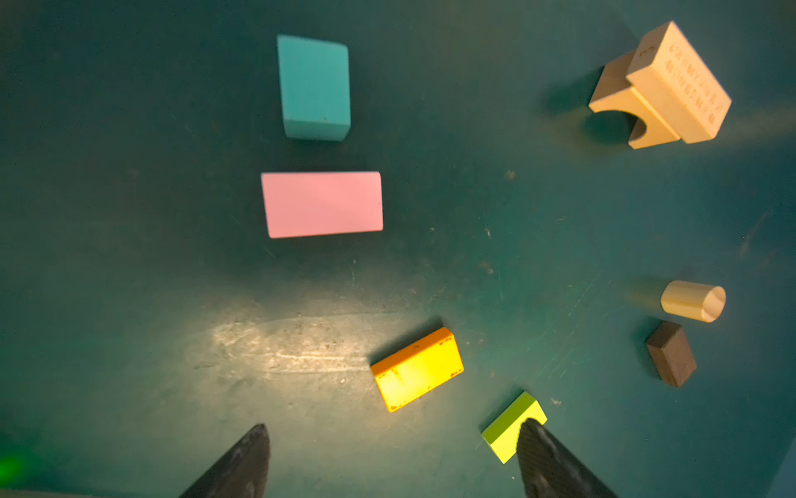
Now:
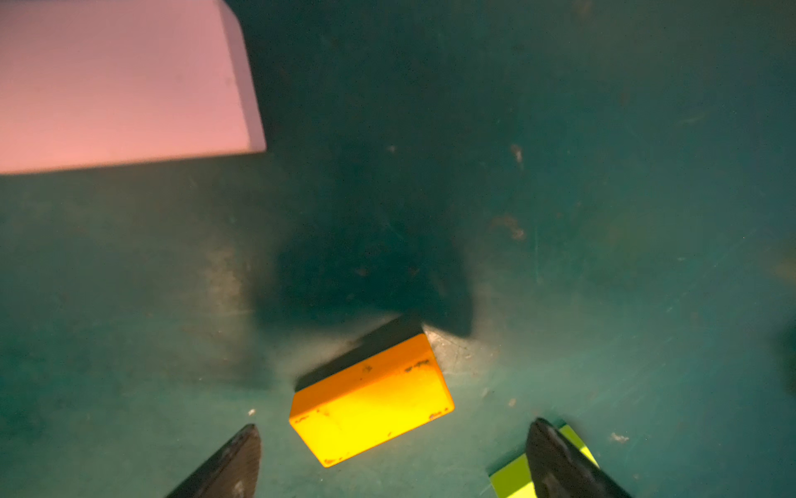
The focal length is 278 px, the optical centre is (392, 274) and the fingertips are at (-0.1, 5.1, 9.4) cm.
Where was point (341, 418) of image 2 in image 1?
[403, 376]
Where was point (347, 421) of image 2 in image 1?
[406, 378]
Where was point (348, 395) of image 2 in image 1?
[409, 360]
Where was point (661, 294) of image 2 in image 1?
[564, 306]
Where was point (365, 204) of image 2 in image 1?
[418, 255]
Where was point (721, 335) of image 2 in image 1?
[598, 330]
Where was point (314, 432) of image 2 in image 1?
[387, 385]
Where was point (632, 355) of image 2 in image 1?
[554, 343]
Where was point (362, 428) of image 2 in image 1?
[414, 383]
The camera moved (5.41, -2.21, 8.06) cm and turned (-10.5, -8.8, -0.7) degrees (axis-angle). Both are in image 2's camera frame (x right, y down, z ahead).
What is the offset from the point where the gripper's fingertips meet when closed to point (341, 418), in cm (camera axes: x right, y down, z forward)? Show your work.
In image 1: (403, 376)
Lens distortion: small
Corrected for the turn = (403, 376) rotated by (10.5, 8.8, 0.7) degrees = (444, 323)
Shift in x = 444 - 341 = 103 px
Pixels from centre = 444 - 392 = 52 px
Depth = (focal length * move right - pixels from centre * move ahead) / shift = (278 * 5.41 - 52 * 8.06) / 103 = (1503.98 - 419.12) / 103 = 1084.86 / 103 = 10.5 cm
Right of the camera ≈ -1.9 cm
Down from the camera ≈ 5.0 cm
From the fingertips = (right, down, depth) - fingertips = (-1.9, 5.0, 10.5) - (-0.1, 5.1, 9.4) = (-1.8, -0.1, 1.1) cm
Between the fingers? maybe
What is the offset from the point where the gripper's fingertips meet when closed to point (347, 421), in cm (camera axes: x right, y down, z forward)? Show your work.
In image 1: (406, 378)
Lens distortion: small
Corrected for the turn = (406, 378) rotated by (10.5, 8.8, 0.7) degrees = (447, 325)
Shift in x = 447 - 347 = 100 px
Pixels from centre = 447 - 392 = 55 px
Depth = (focal length * move right - pixels from centre * move ahead) / shift = (278 * 5.41 - 55 * 8.06) / 100 = (1503.98 - 443.3) / 100 = 1060.68 / 100 = 10.6 cm
Right of the camera ≈ -1.7 cm
Down from the camera ≈ 5.2 cm
From the fingertips = (right, down, depth) - fingertips = (-1.7, 5.2, 10.6) - (-0.1, 5.1, 9.4) = (-1.6, 0.1, 1.2) cm
Between the fingers? maybe
